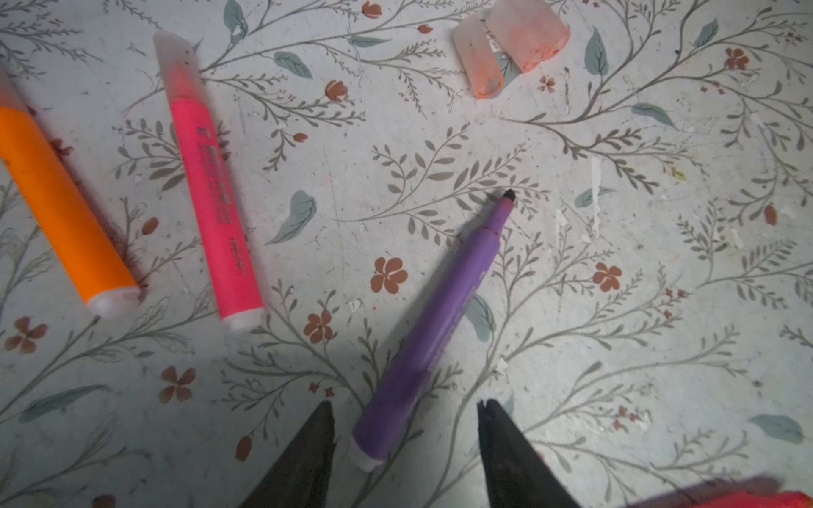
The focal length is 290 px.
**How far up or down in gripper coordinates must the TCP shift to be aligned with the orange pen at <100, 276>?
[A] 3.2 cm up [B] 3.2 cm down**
A

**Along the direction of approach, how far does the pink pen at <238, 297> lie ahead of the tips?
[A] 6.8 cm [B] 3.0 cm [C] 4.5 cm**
B

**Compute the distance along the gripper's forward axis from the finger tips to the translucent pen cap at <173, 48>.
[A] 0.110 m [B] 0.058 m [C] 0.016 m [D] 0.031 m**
A

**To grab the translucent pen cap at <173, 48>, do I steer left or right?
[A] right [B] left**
B

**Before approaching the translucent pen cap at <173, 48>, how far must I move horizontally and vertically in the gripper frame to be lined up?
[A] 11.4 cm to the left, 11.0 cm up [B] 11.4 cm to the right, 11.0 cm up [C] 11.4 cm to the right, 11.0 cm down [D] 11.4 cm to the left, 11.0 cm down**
A

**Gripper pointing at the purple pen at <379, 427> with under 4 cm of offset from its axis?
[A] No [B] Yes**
B

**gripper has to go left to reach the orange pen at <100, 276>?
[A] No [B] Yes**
B

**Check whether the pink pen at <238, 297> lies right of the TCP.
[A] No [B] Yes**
A

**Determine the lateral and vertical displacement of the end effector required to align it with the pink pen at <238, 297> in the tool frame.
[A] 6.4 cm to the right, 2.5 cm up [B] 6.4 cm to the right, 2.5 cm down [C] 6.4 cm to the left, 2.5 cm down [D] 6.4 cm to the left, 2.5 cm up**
D

